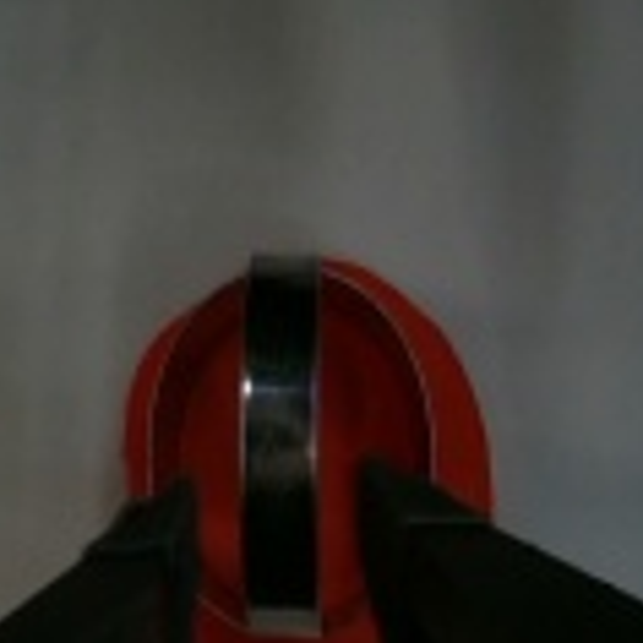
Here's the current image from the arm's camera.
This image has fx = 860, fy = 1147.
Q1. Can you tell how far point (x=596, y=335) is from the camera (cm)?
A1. 22.3 centimetres.

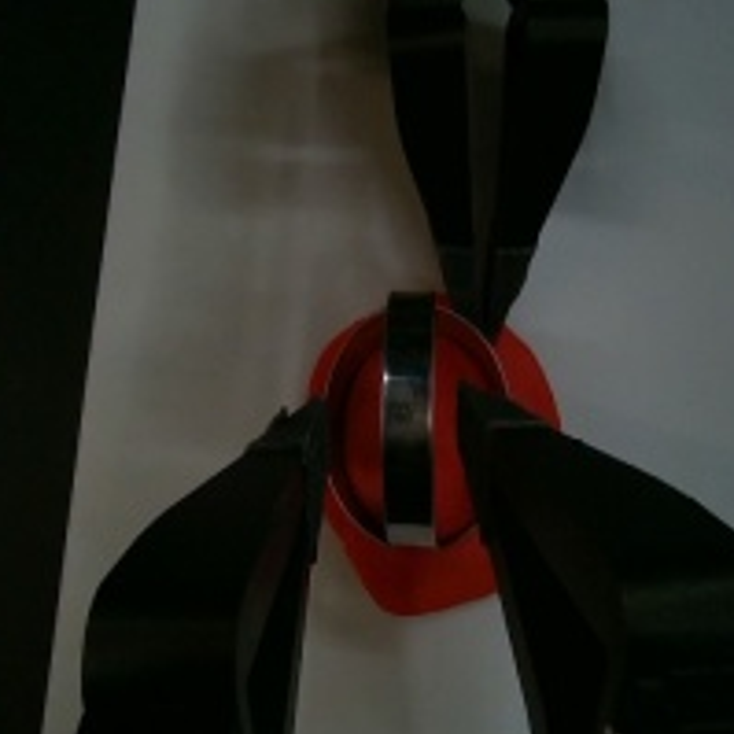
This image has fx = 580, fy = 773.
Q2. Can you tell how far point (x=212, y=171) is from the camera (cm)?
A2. 22.8 centimetres.

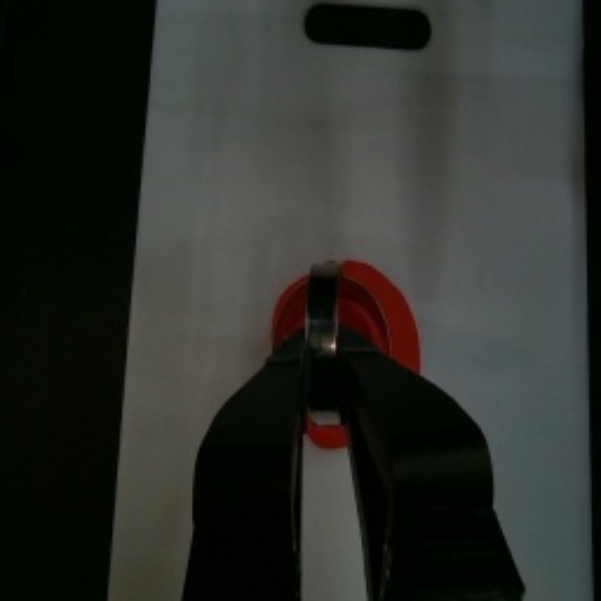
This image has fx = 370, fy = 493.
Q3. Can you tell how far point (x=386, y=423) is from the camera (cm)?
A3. 7.9 centimetres.

